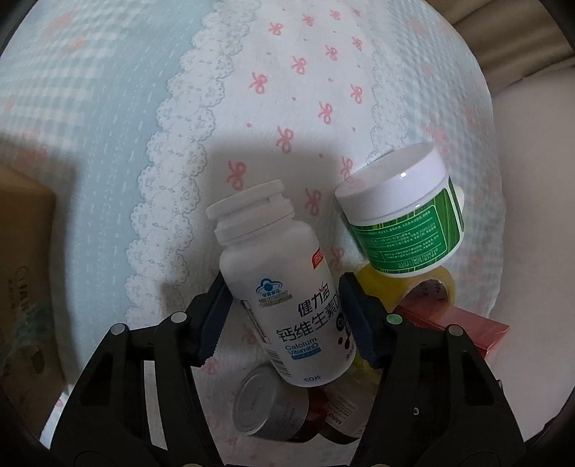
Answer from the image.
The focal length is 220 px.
> Is the white bottle at <274, 268>'s width under 0.06 m?
yep
